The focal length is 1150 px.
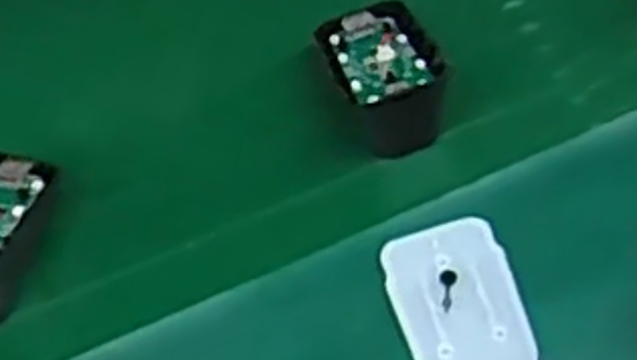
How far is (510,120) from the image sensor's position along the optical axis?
0.475 m

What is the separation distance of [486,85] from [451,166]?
0.044 m

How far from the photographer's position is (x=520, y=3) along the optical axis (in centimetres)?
51.4

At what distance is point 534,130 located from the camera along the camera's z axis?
0.471m

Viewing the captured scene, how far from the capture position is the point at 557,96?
482mm

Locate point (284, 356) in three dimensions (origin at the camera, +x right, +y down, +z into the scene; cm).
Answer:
(-1.2, 6.6, 43.6)

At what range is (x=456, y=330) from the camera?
0.420 m

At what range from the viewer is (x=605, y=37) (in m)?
0.501

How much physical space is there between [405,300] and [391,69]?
0.317ft

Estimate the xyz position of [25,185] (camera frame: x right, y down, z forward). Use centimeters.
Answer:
(-11.6, 0.2, 47.4)

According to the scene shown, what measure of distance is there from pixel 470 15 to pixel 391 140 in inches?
3.00

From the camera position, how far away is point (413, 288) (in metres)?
0.433

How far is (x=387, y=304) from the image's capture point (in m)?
0.433

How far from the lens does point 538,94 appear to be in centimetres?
48.3

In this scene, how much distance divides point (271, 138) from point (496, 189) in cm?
9.9

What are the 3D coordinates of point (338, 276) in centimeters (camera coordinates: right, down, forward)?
(0.8, 3.7, 44.6)

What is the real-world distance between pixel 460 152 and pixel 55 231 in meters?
0.171

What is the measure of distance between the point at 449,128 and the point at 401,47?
39 millimetres
